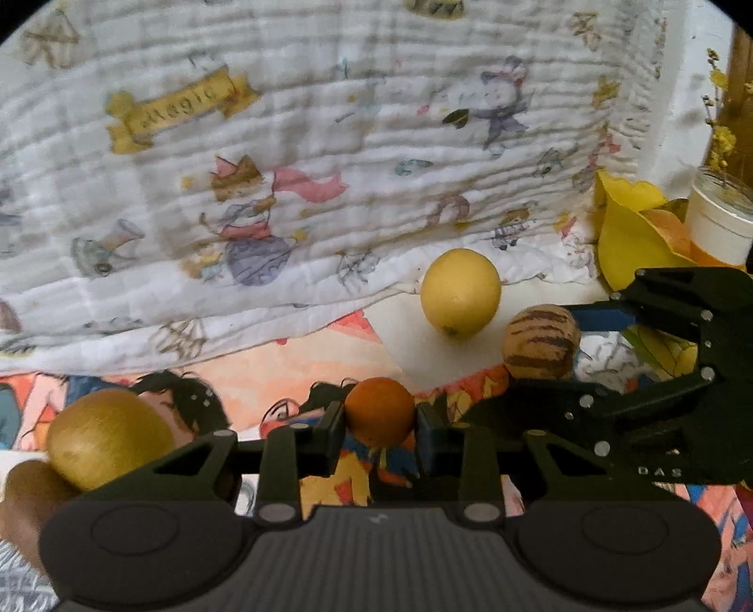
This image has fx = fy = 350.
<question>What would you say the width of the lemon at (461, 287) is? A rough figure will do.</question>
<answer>5 cm</answer>
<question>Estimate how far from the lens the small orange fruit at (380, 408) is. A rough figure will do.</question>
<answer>14 cm</answer>
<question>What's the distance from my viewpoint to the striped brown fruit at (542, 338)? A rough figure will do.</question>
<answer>17 cm</answer>
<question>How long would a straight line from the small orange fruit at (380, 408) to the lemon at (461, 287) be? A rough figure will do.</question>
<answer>10 cm</answer>
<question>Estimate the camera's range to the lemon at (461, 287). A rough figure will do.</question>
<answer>21 cm</answer>
